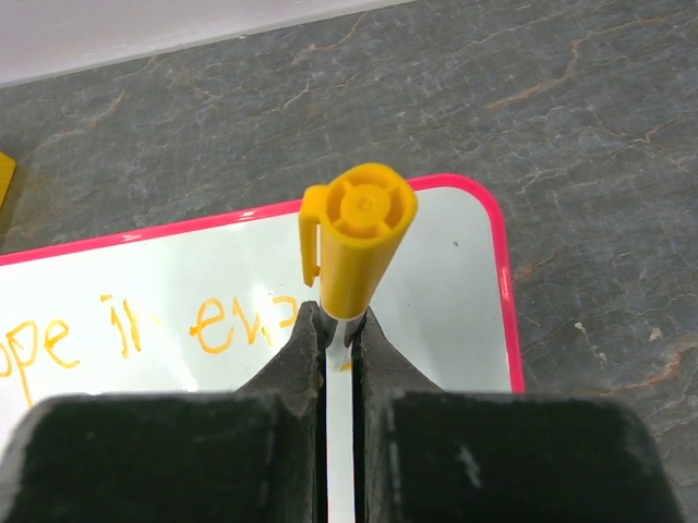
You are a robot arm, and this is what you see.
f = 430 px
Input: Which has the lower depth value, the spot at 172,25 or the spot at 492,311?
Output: spot at 492,311
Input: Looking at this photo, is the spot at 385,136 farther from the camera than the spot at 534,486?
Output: Yes
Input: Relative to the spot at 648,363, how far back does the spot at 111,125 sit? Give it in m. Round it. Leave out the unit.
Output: 0.27
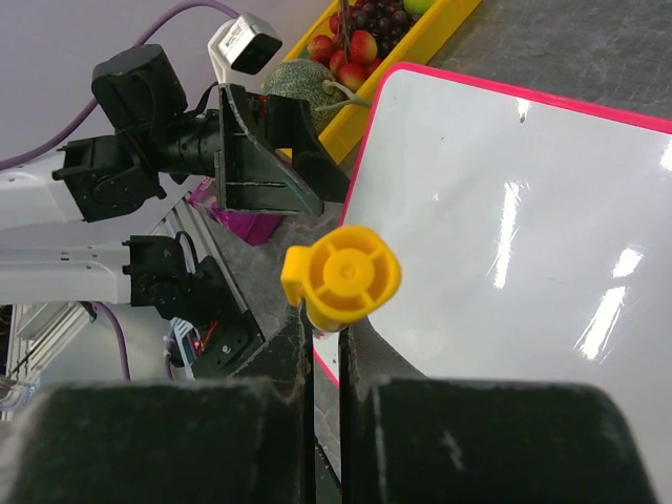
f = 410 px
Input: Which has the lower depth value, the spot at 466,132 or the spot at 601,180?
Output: spot at 601,180
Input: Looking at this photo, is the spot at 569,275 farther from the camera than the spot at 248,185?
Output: No
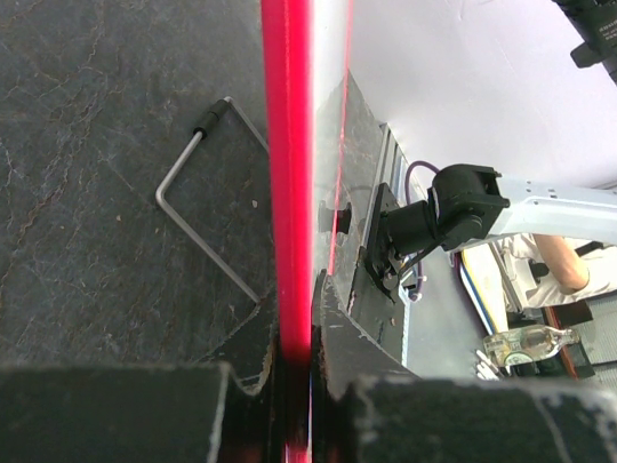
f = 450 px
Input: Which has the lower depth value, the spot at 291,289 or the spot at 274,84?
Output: spot at 274,84
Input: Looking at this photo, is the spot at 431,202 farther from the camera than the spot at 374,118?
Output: No
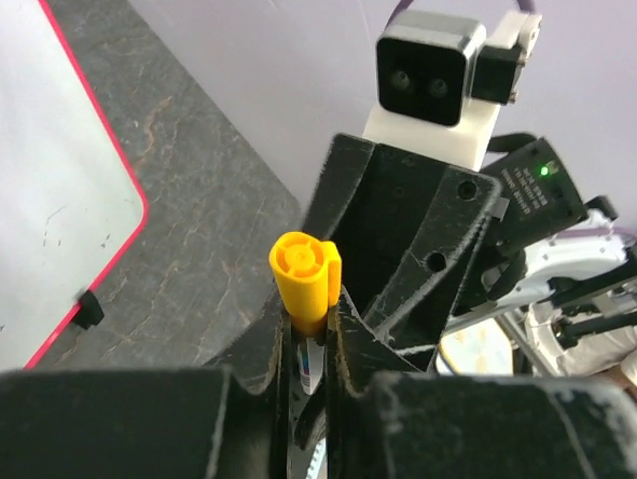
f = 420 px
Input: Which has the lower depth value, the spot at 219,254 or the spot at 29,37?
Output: spot at 29,37
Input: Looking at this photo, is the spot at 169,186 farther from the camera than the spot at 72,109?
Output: Yes
